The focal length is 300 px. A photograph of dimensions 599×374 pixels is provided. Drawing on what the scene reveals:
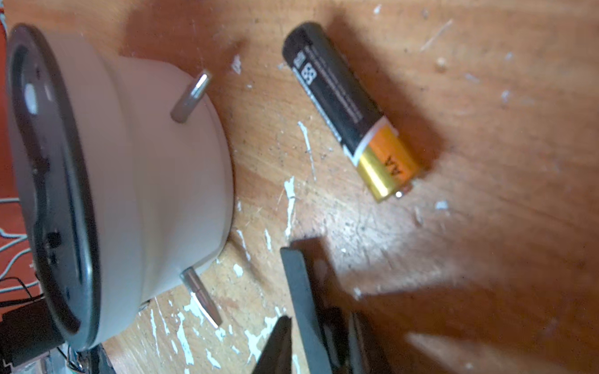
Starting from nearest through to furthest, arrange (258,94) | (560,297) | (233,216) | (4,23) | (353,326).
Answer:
(560,297), (353,326), (258,94), (233,216), (4,23)

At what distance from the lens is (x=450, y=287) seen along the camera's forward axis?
7.6cm

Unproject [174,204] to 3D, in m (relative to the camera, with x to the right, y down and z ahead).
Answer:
(-0.044, 0.005, 0.111)

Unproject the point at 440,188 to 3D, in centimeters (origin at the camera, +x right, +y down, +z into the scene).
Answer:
(3.6, 0.0, 7.3)

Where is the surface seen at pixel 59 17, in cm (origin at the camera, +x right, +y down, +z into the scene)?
(-21.2, -14.2, 27.2)

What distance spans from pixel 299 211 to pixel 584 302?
7.8 cm

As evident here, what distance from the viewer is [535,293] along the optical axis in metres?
0.063

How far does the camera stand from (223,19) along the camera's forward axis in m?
0.119

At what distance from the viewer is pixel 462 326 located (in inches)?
3.01

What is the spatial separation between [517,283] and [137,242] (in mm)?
107

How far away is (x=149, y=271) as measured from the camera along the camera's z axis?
112 millimetres

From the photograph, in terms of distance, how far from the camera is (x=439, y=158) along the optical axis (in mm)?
72

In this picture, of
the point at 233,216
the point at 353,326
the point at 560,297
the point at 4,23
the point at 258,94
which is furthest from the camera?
the point at 4,23

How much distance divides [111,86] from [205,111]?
0.034 metres

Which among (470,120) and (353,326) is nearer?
(470,120)

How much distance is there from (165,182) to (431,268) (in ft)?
0.291

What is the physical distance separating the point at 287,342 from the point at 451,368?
0.045 m

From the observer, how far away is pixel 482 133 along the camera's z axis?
2.51 inches

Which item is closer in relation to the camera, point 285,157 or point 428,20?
point 428,20

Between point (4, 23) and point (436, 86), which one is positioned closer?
point (436, 86)

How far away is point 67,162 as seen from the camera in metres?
0.089

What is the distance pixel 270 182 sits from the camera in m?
0.117

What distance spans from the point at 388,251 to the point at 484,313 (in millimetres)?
27
